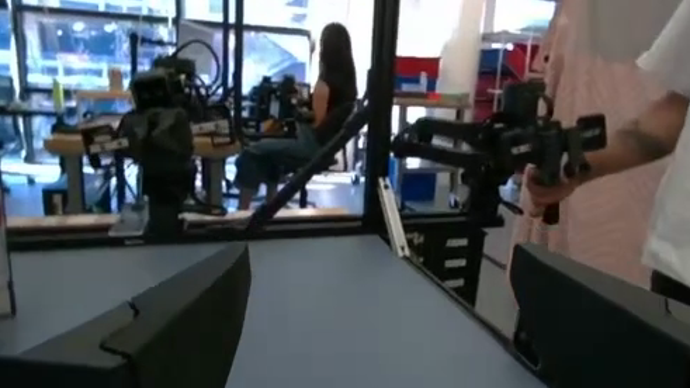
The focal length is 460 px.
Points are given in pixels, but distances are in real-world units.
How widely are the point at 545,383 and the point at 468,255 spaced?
520 millimetres

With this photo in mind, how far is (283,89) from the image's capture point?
2619 millimetres

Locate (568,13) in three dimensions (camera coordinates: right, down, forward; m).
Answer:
(1.228, -0.992, 2.477)

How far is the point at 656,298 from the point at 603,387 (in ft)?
0.06

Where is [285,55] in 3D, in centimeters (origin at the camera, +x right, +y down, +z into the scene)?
(-49.7, -116.5, 379.7)

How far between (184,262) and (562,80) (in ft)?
7.89

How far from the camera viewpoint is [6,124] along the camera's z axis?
3.52 metres

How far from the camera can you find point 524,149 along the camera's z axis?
83.3 centimetres

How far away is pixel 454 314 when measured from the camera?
552 mm

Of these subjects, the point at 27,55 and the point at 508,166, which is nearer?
the point at 508,166

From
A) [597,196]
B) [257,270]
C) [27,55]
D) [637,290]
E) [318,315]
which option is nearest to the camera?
[637,290]

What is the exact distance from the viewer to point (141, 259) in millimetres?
665

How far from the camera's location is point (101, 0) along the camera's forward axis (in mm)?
3554

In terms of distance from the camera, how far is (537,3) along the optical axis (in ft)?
14.05

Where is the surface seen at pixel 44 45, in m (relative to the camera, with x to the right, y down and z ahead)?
(-2.374, -1.170, 3.497)

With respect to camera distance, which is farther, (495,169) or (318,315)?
(495,169)

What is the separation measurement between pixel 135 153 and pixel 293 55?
3441 millimetres

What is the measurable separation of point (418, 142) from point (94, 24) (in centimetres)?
355.1

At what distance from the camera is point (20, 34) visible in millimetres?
3458

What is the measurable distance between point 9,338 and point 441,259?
709mm

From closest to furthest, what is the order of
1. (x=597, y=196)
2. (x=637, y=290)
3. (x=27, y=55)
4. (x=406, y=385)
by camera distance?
(x=637, y=290), (x=406, y=385), (x=597, y=196), (x=27, y=55)

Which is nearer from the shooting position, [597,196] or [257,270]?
[257,270]

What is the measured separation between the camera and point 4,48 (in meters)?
3.50
